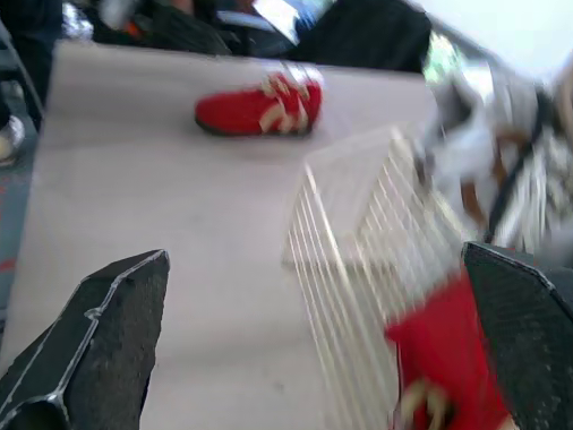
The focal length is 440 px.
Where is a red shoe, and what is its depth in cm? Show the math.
Location: (283, 106)
Edges: (197, 104), (319, 104)
Size in pixels = 319 − 197 = 122 px
True size ≈ 14.4 cm
Distance = focal length × true size / size in pixels = 440 × 14.4 / 122 = 51.9 cm
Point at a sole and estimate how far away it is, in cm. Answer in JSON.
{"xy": [207, 129], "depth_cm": 52.0}
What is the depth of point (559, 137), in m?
0.257
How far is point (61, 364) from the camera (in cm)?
6.1
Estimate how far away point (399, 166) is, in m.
0.336
